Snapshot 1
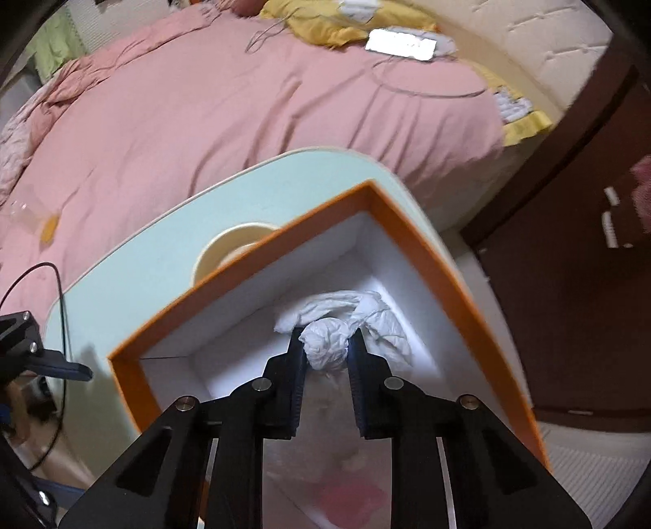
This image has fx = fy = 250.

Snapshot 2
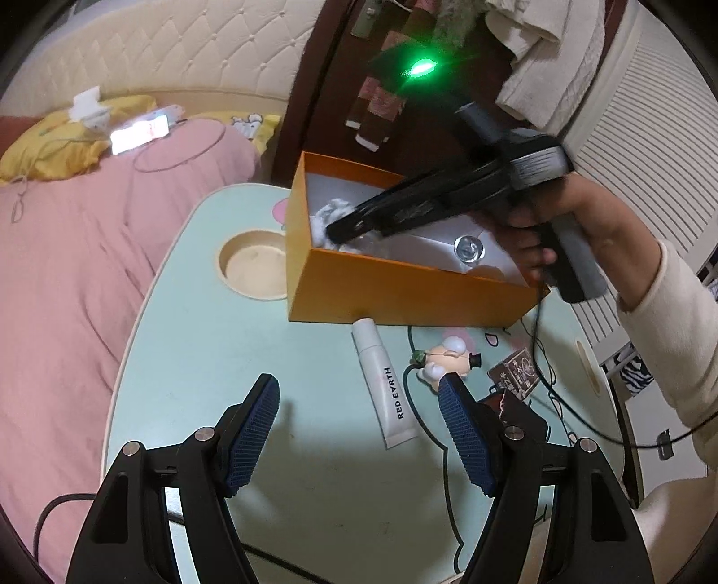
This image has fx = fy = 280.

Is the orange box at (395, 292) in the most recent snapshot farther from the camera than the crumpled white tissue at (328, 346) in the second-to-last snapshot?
Yes
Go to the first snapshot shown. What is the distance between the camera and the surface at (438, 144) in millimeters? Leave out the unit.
309
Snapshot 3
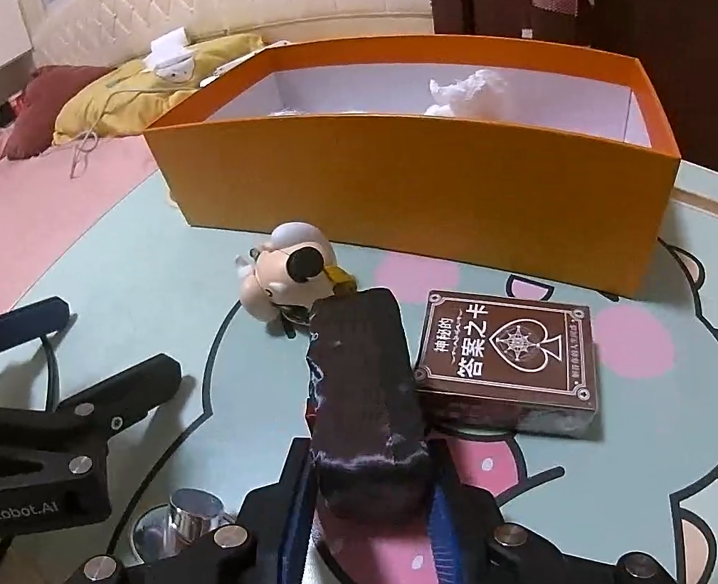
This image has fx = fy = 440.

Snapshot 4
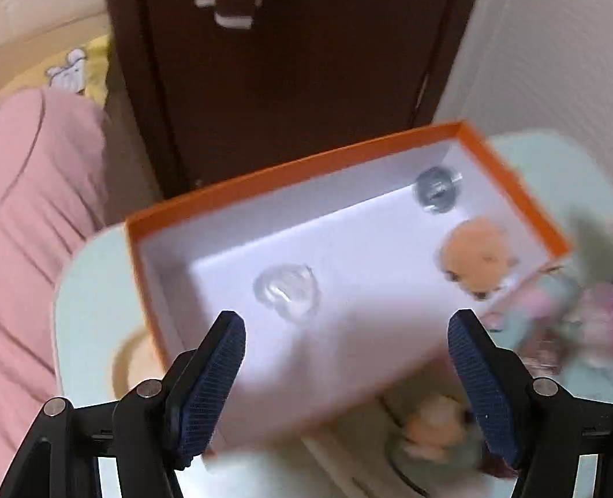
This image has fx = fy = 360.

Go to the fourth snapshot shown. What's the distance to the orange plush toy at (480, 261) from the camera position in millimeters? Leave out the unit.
214
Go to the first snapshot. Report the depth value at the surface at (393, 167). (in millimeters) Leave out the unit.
304
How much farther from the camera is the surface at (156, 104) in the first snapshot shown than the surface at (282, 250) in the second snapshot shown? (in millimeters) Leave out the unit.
134
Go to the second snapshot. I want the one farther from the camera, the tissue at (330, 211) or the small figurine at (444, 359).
tissue
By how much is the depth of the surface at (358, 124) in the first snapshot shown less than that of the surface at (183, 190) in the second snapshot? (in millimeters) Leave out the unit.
62
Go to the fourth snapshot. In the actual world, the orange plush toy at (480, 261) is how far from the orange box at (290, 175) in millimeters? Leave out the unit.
134
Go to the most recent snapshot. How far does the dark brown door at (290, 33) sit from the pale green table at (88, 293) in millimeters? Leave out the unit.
637
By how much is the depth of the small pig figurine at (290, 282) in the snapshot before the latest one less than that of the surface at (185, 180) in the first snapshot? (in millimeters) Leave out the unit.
125
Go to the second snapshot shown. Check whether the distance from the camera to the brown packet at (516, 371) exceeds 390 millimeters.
No
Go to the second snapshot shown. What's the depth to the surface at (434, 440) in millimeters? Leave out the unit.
165
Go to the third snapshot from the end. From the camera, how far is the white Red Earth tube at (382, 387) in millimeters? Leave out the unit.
169
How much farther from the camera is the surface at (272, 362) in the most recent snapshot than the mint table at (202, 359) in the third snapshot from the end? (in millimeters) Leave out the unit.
57
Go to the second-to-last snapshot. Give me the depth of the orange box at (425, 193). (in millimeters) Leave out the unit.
165
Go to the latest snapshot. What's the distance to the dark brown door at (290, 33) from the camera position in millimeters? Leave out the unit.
634
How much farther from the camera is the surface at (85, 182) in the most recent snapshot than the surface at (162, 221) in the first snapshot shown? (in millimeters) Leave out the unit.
275
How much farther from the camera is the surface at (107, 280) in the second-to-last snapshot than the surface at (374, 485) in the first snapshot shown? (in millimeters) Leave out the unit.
124
